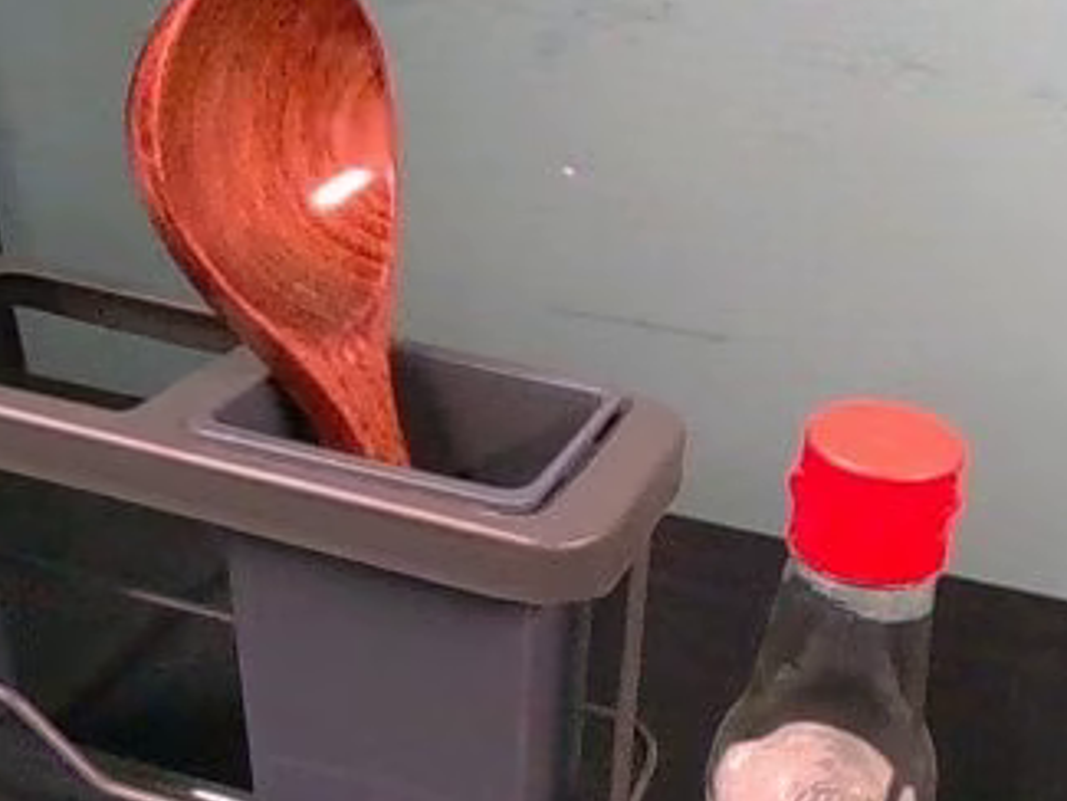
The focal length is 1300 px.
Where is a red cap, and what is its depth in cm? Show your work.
Pixel: (874, 484)
Opposite edges: (792, 487), (958, 501)
Size in the image = √((958 − 792)² + (501 − 487)²) = 167 px
Real size ≈ 2.9 cm
Depth = focal length × real size / size in the image = 1300 × 2.9 / 167 = 22.6 cm
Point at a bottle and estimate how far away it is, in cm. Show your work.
Pixel: (825, 763)
Opposite edges: (713, 751), (935, 778)
Size in the image = √((935 − 713)² + (778 − 751)²) = 224 px
Real size ≈ 4.4 cm
Depth = focal length × real size / size in the image = 1300 × 4.4 / 224 = 25.5 cm
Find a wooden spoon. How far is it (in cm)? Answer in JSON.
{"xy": [261, 132], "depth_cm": 23.1}
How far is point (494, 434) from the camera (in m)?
0.253
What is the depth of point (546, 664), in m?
0.226
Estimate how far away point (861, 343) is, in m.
0.796
